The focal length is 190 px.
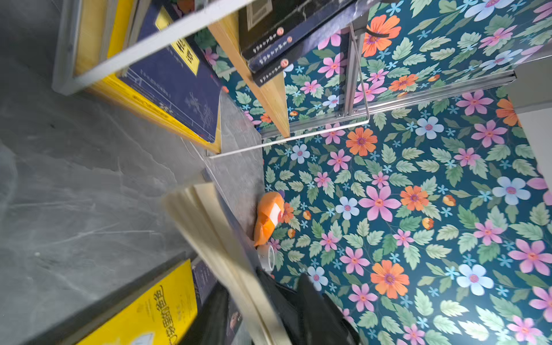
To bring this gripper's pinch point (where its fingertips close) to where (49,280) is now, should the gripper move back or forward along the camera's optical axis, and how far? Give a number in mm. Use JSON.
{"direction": "forward", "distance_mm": 96}

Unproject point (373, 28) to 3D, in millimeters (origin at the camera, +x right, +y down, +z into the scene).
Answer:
(277, -347, 489)

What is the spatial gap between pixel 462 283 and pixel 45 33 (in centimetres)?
110.0

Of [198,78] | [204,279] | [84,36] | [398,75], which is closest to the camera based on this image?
[84,36]

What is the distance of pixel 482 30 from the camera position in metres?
0.510

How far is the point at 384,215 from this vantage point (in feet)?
2.445

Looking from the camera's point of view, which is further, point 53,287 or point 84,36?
point 84,36

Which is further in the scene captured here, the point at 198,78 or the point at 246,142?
the point at 246,142

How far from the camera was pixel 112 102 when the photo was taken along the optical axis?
0.819 ft

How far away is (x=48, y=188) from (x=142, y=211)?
0.359 ft

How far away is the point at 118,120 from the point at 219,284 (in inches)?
11.70

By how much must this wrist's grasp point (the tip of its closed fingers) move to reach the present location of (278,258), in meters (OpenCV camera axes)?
(0.062, 0.301, 0.766)

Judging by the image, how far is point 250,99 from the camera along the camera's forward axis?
0.721 meters

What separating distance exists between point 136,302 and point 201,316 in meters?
0.254

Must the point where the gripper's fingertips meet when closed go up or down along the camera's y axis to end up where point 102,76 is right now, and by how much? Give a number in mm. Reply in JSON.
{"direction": "up", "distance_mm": 143}

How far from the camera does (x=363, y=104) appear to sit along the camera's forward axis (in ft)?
2.634

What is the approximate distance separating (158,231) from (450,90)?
1.040m

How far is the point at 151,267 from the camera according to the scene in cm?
29.7

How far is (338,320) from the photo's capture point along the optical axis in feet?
0.705

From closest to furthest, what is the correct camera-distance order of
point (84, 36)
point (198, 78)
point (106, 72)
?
point (106, 72) < point (84, 36) < point (198, 78)

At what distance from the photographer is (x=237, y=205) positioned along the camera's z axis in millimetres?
594

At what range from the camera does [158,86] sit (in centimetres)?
26.4

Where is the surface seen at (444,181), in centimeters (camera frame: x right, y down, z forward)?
(65.5, 2.3, 70.1)

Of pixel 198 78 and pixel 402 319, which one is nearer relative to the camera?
pixel 198 78

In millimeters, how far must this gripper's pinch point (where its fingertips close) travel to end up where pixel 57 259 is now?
239

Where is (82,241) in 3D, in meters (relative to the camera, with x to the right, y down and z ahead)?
(-0.208, 0.072, 0.221)

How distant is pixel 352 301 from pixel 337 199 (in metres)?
0.363
